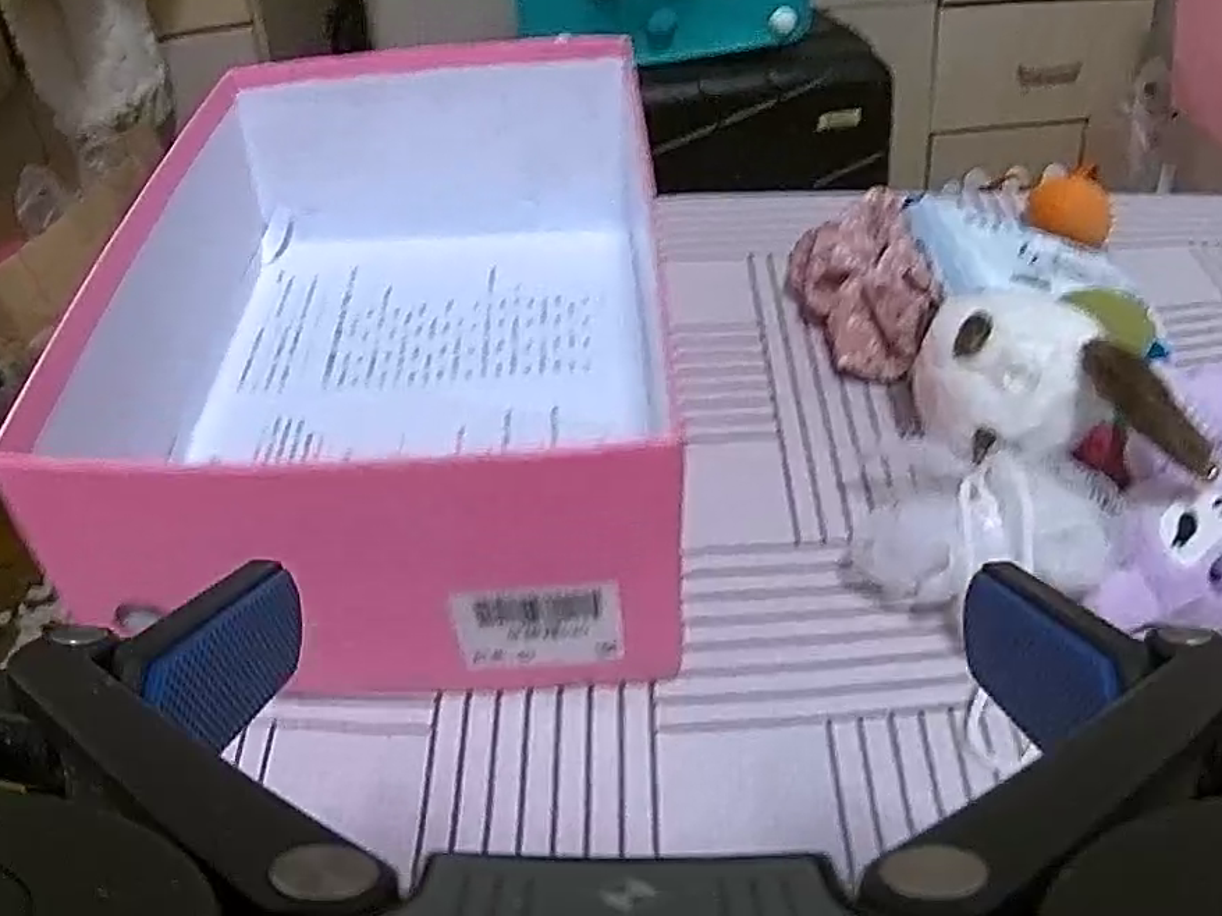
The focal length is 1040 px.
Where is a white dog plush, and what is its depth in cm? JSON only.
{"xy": [1013, 362], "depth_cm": 34.5}
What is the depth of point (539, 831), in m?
0.287
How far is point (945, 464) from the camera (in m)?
0.354
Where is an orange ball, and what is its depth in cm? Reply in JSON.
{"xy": [1069, 202], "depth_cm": 50.6}
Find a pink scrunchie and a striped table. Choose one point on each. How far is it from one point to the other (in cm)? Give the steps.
Pink scrunchie: pixel (853, 286), depth ~ 44.4 cm
Striped table: pixel (749, 752), depth ~ 30.6 cm
Gap in the image plane ~ 16.3 cm
Depth gap = 44.4 - 30.6 = 13.8 cm
Distance = sqrt(gap in the image plane**2 + depth gap**2) = sqrt(16.3**2 + 13.8**2) = 21.4 cm
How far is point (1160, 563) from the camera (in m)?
0.313
